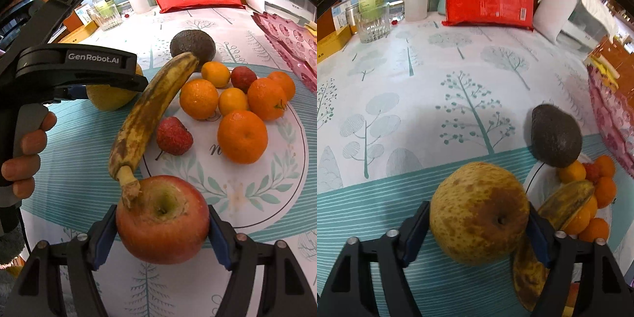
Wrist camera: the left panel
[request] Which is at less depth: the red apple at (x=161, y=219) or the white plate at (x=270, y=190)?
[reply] The red apple
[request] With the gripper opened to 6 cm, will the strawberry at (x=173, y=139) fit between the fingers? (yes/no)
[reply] Yes
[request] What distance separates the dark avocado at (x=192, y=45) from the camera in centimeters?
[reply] About 11.7 cm
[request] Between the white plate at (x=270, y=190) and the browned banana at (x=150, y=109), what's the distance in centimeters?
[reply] About 13.4 cm
